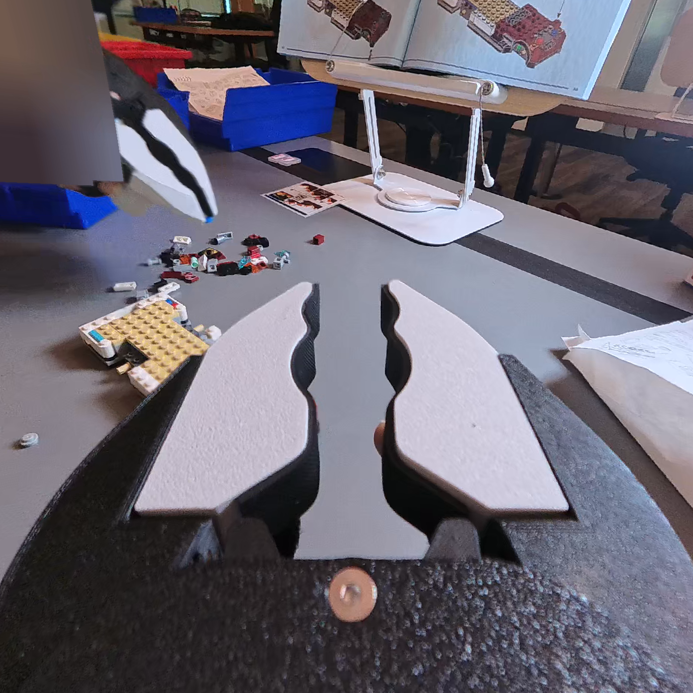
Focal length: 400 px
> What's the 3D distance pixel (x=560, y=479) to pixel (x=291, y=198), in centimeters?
53.4 centimeters
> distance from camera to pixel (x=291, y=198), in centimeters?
53.9 centimeters
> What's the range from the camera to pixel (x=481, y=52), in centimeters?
35.6 centimeters
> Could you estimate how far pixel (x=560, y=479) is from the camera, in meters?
0.069 meters
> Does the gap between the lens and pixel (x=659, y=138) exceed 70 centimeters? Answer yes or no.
yes
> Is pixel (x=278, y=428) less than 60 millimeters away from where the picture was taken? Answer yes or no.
no
